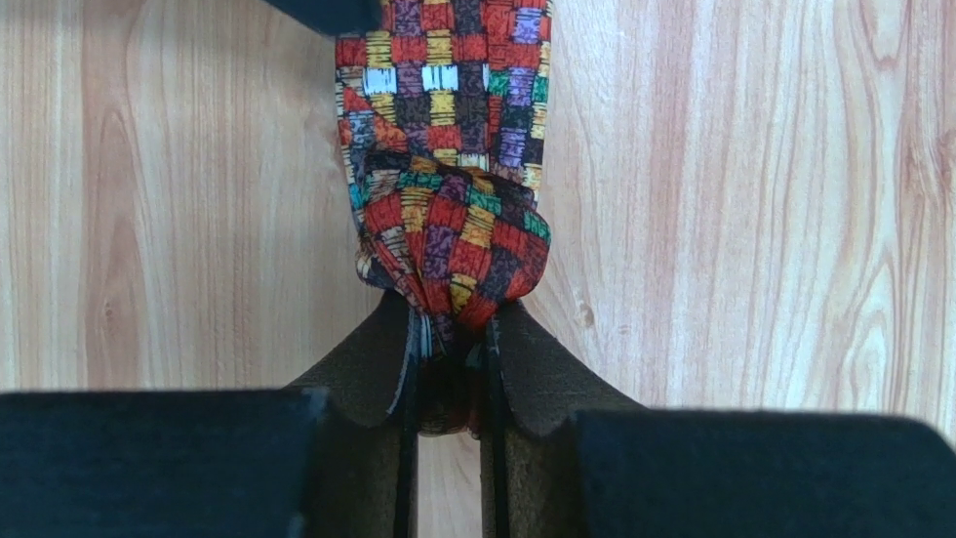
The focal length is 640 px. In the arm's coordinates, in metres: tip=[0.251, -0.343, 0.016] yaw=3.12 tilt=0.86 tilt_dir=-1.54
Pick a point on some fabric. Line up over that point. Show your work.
Fabric: pixel (440, 76)
Spot straight below the gripper: (457, 279)
Offset right in the picture ≈ -0.002 m
Offset up in the picture ≈ 0.044 m
Picture right, in the arm's axes = (cos(yaw), sin(yaw)) = (cos(3.12), sin(3.12)) = (-1.000, 0.022)
Picture up, in the arm's axes = (-sin(yaw), cos(yaw)) = (-0.022, -1.000)
Move = offset right × picture right + offset up × picture up = -0.002 × (-1.000, 0.022) + 0.044 × (-0.022, -1.000) = (0.001, -0.044) m
Goal = tip + move = (0.251, -0.343) + (0.001, -0.044) = (0.252, -0.387) m
Distance to move = √(0.001² + (-0.044)²) = 0.044 m
Already lined up (within 0.02 m)? 0.044 ≥ 0.02, so no
